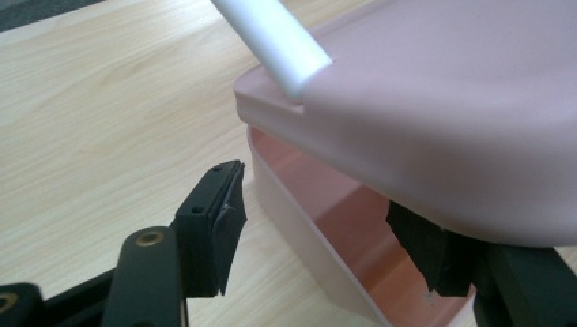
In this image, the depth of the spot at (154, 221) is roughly 27 centimetres.
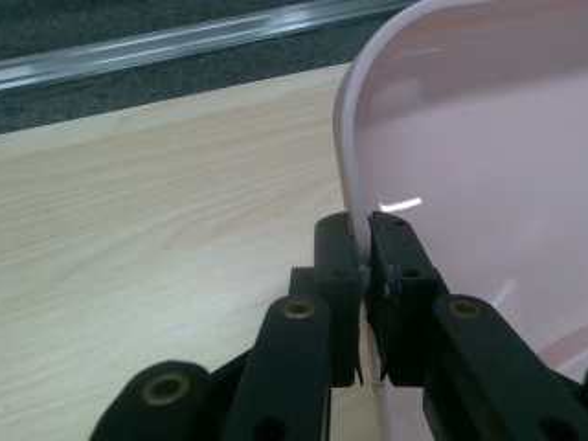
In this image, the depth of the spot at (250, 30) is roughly 109 centimetres.
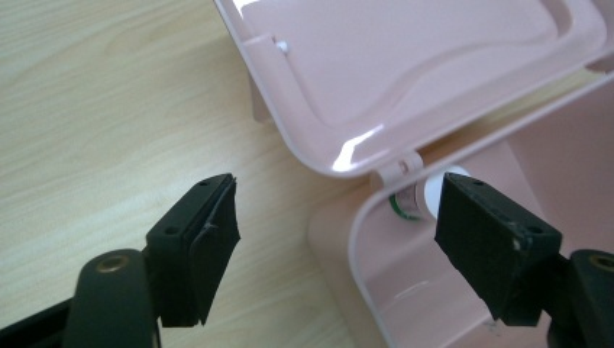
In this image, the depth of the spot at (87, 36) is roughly 23 centimetres.
